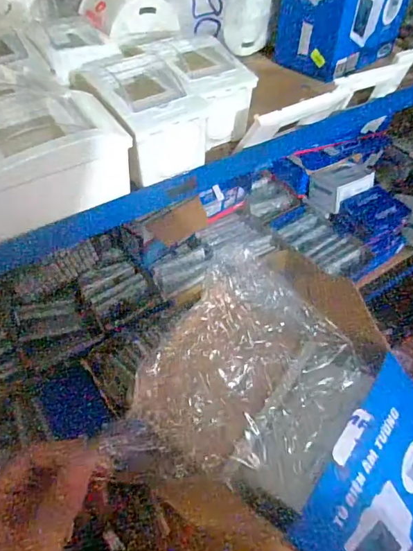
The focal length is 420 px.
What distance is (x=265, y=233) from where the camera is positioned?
1003 millimetres

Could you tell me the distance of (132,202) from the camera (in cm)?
85.4

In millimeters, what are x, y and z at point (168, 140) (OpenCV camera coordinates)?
(-31, -108, 332)

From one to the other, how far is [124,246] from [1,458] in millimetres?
425

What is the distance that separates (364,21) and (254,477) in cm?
51.4

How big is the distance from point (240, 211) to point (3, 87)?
0.75 metres

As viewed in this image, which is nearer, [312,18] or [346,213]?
[312,18]

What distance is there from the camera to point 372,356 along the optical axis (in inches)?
12.99

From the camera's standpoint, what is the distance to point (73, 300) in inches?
33.90

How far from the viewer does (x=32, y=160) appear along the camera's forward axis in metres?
0.28

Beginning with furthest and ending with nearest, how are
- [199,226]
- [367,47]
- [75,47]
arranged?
[199,226], [367,47], [75,47]

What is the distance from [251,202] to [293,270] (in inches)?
9.29

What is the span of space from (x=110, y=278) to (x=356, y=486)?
659 millimetres

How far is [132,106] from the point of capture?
32.5 cm

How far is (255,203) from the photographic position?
107.5 centimetres

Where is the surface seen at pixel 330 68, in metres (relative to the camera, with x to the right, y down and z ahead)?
(0.154, -0.258, 0.512)

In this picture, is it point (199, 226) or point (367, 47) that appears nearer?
point (367, 47)

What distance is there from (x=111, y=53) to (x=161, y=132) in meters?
0.14

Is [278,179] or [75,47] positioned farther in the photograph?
[278,179]

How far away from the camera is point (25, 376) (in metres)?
0.74

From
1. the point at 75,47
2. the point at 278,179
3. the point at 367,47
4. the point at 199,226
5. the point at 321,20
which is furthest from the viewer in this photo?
the point at 278,179

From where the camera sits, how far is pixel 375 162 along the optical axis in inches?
44.62

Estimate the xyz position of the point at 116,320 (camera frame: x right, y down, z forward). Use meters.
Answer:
(-0.178, 0.088, 0.840)
